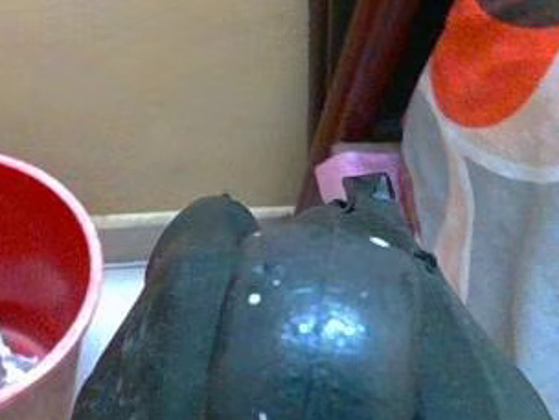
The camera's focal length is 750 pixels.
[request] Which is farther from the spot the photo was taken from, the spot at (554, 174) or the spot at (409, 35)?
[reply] the spot at (409, 35)
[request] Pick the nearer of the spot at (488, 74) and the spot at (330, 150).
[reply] the spot at (488, 74)
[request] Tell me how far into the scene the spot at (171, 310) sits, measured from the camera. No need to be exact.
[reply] around 7 centimeters
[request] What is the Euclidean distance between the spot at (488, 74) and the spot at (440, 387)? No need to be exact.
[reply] around 45 centimeters
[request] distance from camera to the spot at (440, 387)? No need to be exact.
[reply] around 6 centimeters
